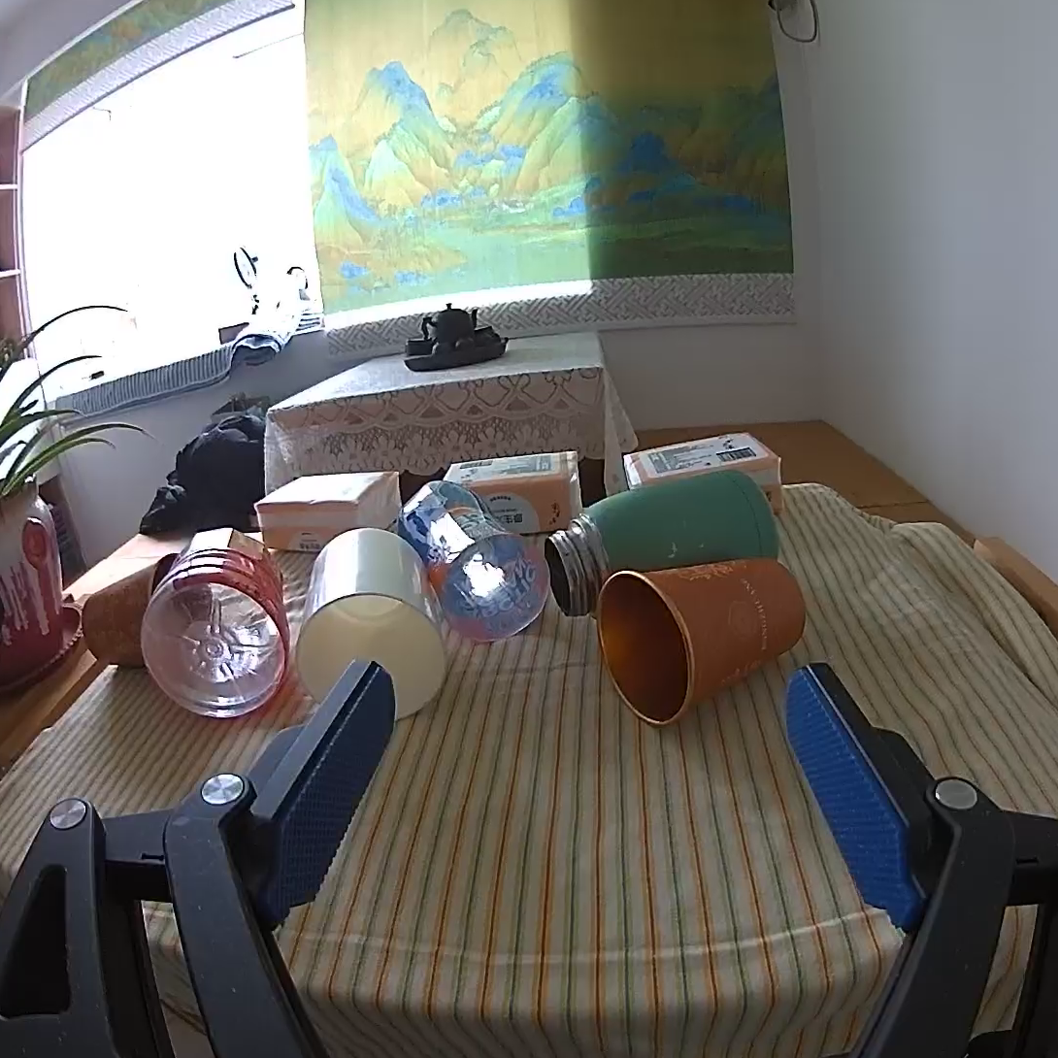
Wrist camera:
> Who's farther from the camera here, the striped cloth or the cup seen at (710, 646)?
The cup.
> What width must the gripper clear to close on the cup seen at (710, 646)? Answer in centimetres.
About 5.9 cm.
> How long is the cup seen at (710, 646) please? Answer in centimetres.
About 10.0 cm.
